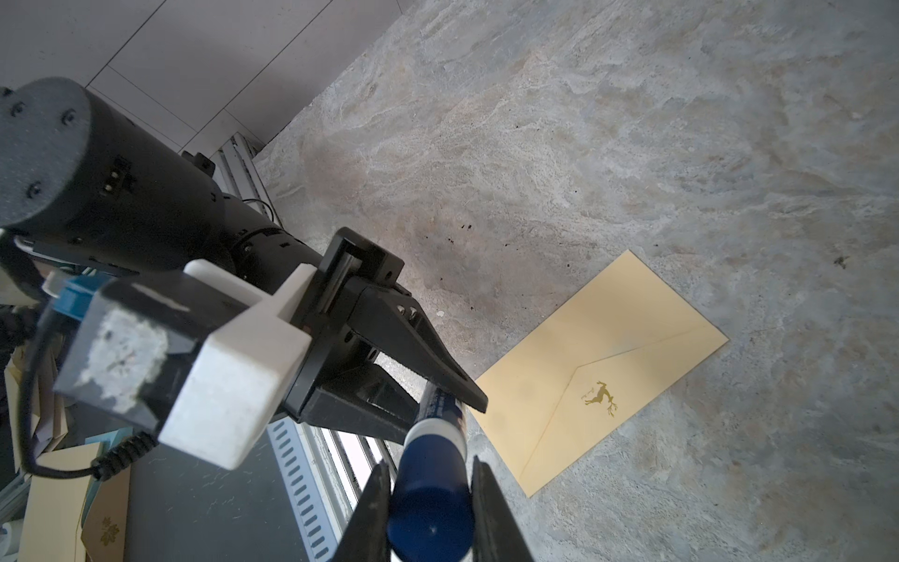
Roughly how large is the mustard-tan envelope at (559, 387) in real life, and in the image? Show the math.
Actual size ≈ 22.1 cm
Opposite edges: (491, 442), (679, 294)
Size in pixels = √((679 - 491)² + (442 - 294)²) = 239 px
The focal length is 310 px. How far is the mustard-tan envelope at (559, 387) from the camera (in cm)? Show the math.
Distance = focal length × actual size / size in pixels = 310 × 22.1 / 239 = 28.7 cm
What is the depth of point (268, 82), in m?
0.529
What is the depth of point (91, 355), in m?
0.069
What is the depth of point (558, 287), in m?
0.332
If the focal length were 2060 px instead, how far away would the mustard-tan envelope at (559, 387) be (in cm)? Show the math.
Distance = focal length × actual size / size in pixels = 2060 × 22.1 / 239 = 190.5 cm
